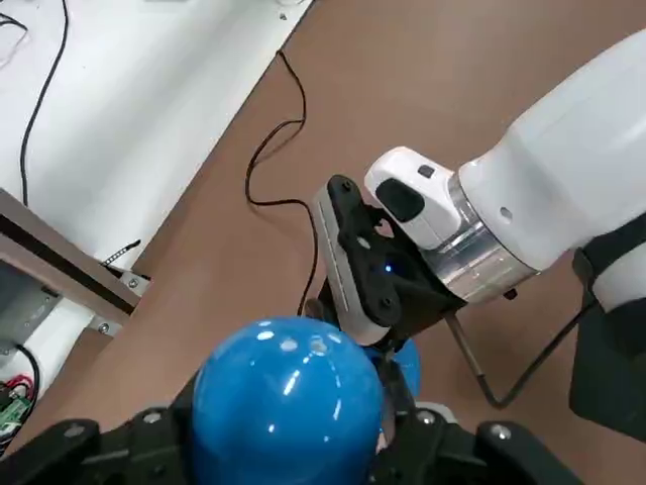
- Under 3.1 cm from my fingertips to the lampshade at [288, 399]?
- No
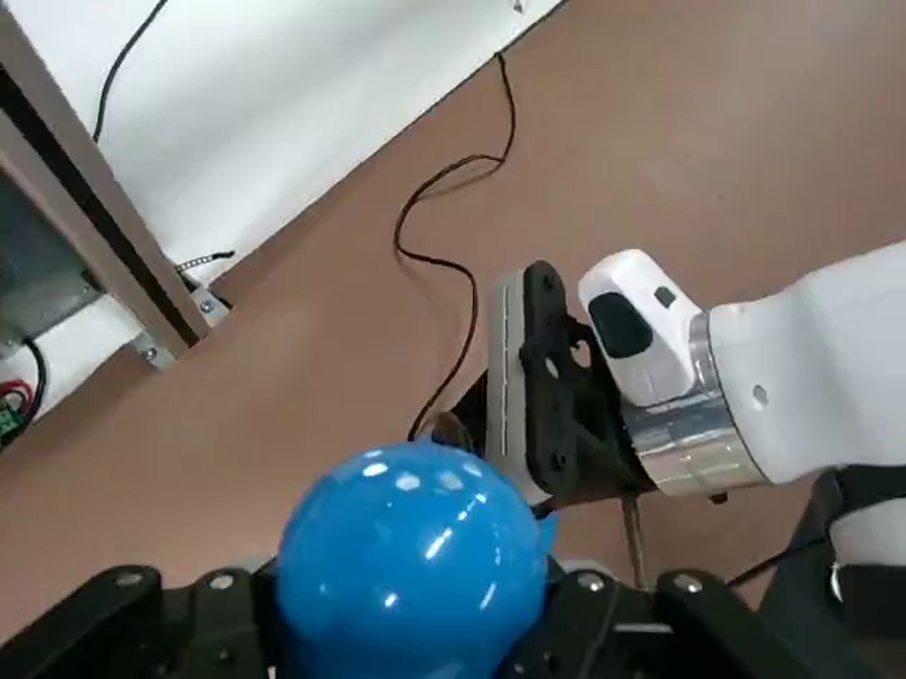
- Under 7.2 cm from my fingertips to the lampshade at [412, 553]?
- Yes
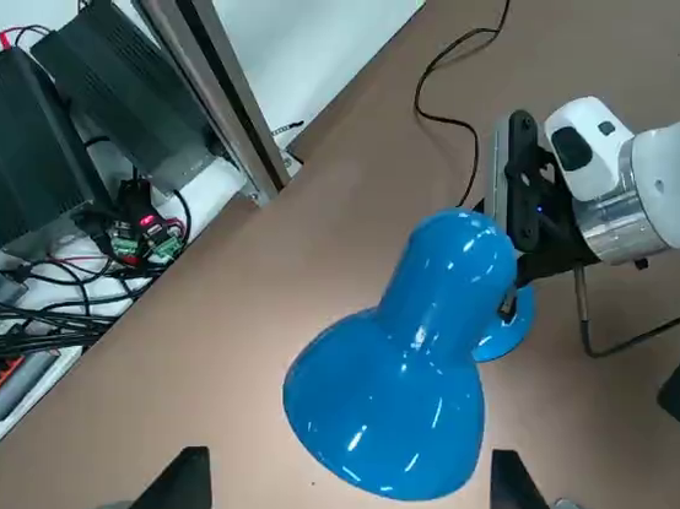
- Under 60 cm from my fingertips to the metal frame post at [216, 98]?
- Yes
